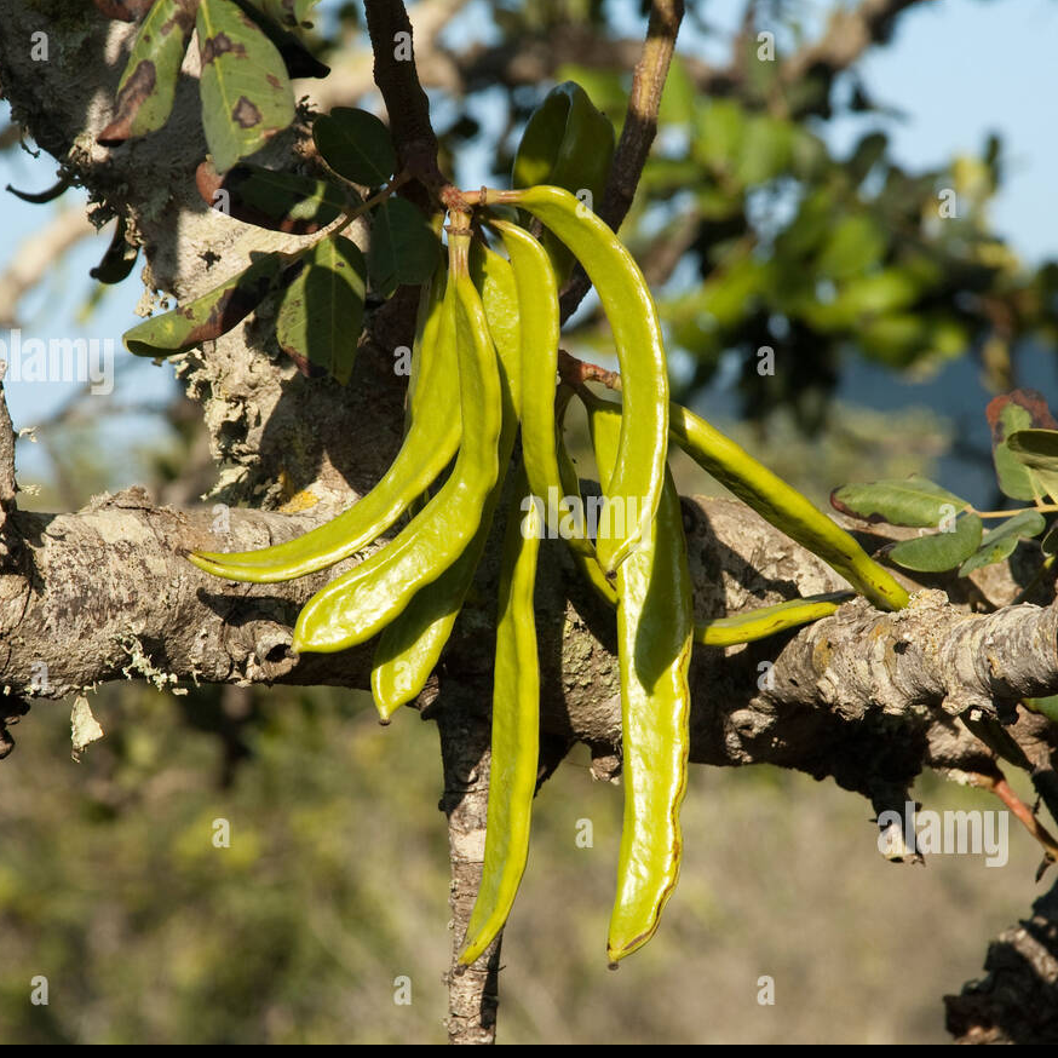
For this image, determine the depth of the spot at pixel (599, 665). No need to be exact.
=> About 52 cm from the camera.
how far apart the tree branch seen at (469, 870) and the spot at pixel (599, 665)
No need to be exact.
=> approx 7 cm
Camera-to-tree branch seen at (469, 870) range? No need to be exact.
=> Roughly 51 cm from the viewpoint.
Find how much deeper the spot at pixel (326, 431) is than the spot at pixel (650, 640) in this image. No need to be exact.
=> My estimate is 8 cm.
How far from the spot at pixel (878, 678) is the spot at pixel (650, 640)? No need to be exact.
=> The distance is about 6 cm.
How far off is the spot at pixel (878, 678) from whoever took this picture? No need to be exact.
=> The spot at pixel (878, 678) sits about 47 cm away.
